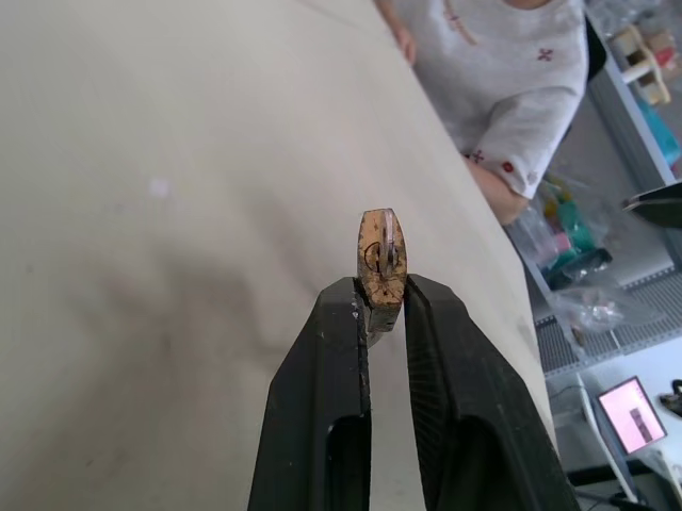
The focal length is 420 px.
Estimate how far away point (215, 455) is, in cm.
8.4
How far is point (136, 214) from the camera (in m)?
0.096
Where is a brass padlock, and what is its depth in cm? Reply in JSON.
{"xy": [380, 261], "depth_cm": 9.8}
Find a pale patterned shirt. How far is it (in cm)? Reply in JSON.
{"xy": [512, 75], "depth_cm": 73.8}
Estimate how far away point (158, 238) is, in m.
0.098
